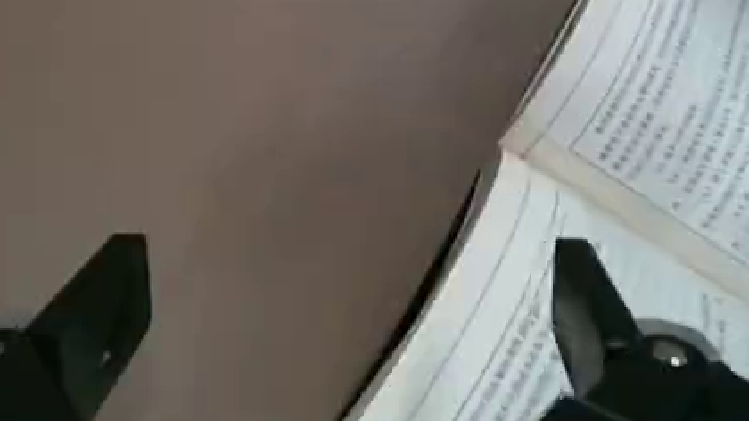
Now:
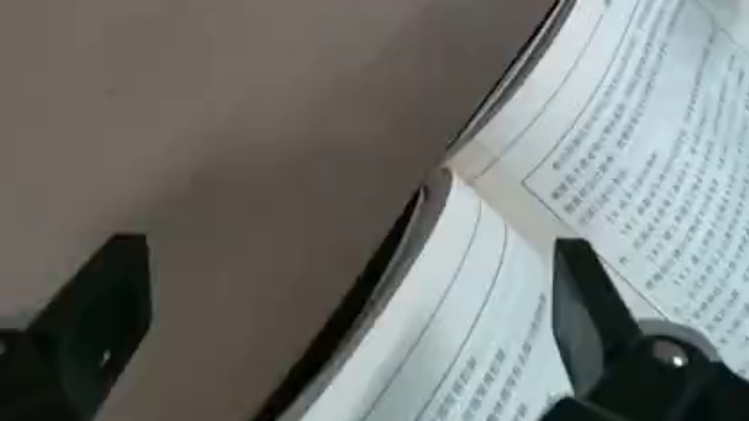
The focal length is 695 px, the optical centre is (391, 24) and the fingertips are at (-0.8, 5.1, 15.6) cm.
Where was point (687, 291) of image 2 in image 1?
[743, 227]
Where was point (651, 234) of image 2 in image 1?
[700, 179]
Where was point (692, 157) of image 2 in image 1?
[734, 103]
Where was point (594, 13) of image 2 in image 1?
out of view
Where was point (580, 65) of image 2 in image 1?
[609, 36]
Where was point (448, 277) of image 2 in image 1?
[496, 256]
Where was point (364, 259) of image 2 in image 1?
[438, 240]
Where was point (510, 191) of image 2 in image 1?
[560, 158]
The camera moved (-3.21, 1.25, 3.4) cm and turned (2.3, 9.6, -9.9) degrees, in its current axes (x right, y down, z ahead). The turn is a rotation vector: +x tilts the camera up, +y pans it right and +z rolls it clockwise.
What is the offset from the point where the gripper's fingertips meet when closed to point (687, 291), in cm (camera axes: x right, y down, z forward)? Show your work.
Match in image 1: (743, 227)
Lens distortion: small
With the camera's turn undone = (743, 227) rotated by (-2.3, -9.6, 9.9) degrees = (572, 289)
Shift in x = 572 - 687 = -115 px
Pixels from centre = 572 - 391 = 181 px
Depth = (focal length * move right - pixels from centre * move ahead) / shift = (695 * (-3.21) - 181 * 3.4) / (-115) = (-2230.95 - 615.4) / (-115) = -2846.35 / (-115) = 24.8 cm
Right of the camera = (x - centre x) * depth / focal length = (687 - 391) * 24.8 / 695 = 10.6 cm
Down from the camera = (y - centre y) * depth / focal length = (291 - 24) * 24.8 / 695 = 9.5 cm
Offset = (right, down, depth) - fingertips = (10.6, 9.5, 24.8) - (-0.8, 5.1, 15.6) = (11.4, 4.4, 9.2) cm
Would the fingertips close on that exact spot? no
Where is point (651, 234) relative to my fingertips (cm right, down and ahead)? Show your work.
Match in image 1: (700, 179)
Lens distortion: small
With the camera's turn undone = (700, 179) rotated by (-2.3, -9.6, 9.9) degrees = (541, 238)
Shift in x = 541 - 651 = -110 px
Pixels from centre = 541 - 391 = 150 px
Depth = (focal length * move right - pixels from centre * move ahead) / shift = (695 * (-3.21) - 150 * 3.4) / (-110) = (-2230.95 - 510) / (-110) = -2740.95 / (-110) = 24.9 cm
Right of the camera = (x - centre x) * depth / focal length = (651 - 391) * 24.9 / 695 = 9.3 cm
Down from the camera = (y - centre y) * depth / focal length = (234 - 24) * 24.9 / 695 = 7.5 cm
Offset = (right, down, depth) - fingertips = (9.3, 7.5, 24.9) - (-0.8, 5.1, 15.6) = (10.1, 2.4, 9.3) cm
Would the fingertips close on that exact spot? no
